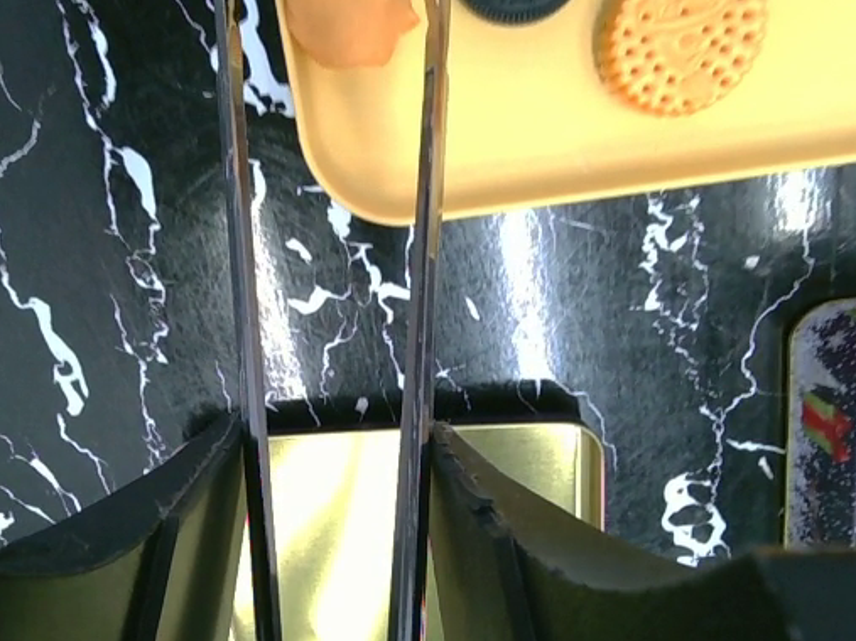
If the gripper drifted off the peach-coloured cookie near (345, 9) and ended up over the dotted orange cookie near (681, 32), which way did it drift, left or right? right
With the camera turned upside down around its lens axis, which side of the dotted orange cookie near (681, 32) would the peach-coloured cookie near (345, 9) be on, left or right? right
